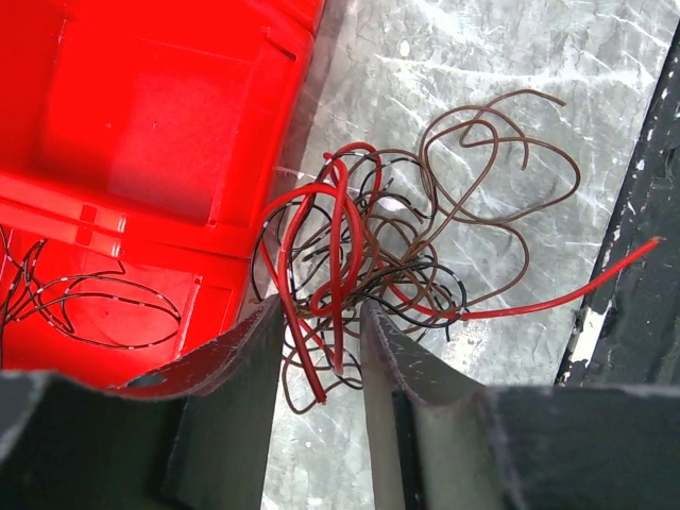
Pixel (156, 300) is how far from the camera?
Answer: 25.1 cm.
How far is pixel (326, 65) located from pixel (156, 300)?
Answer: 17.2 cm.
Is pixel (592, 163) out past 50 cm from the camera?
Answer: No.
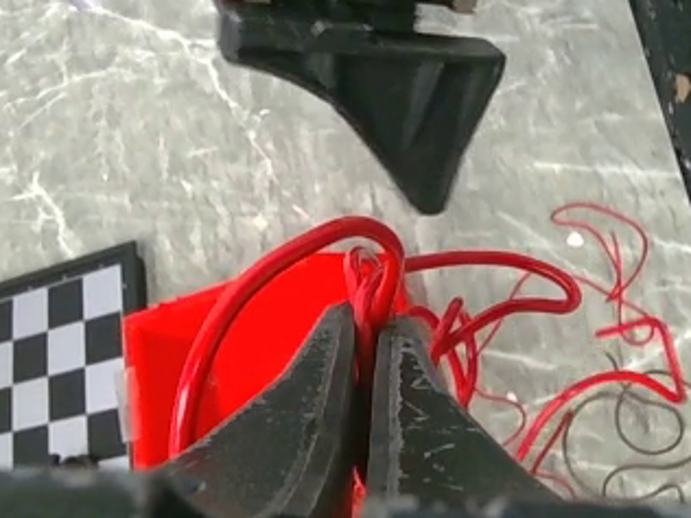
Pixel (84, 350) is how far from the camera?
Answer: 65.8 cm.
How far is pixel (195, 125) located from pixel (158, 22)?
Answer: 11.2 cm.
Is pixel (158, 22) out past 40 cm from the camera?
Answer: Yes.
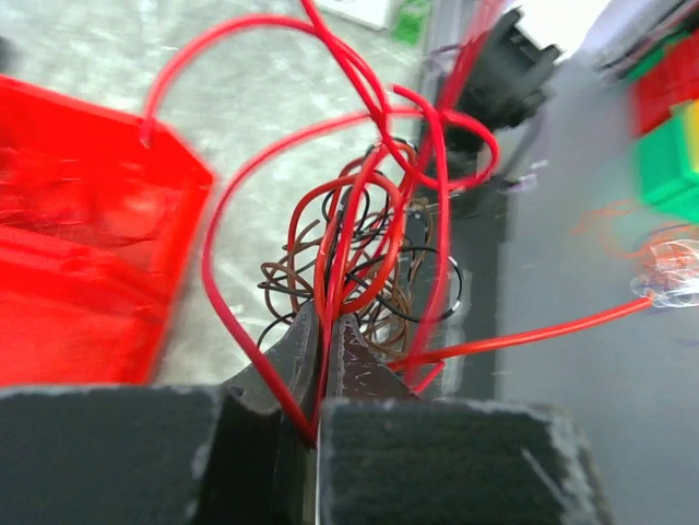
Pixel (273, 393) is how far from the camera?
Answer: 7.5 cm.
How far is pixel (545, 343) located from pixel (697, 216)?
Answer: 32.9 cm.
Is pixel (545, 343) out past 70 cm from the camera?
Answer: No.
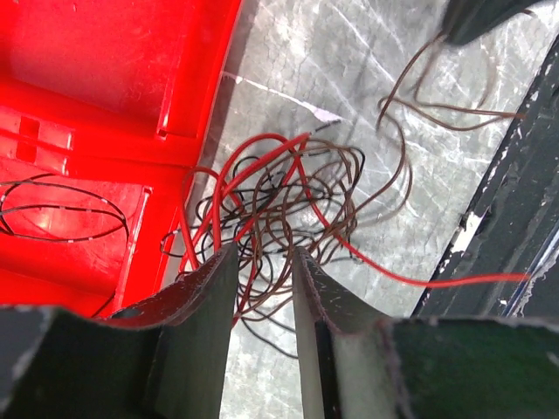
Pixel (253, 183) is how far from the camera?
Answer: 21.5 cm.
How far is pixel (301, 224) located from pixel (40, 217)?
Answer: 16.6 cm.
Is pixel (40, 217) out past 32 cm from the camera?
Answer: No.
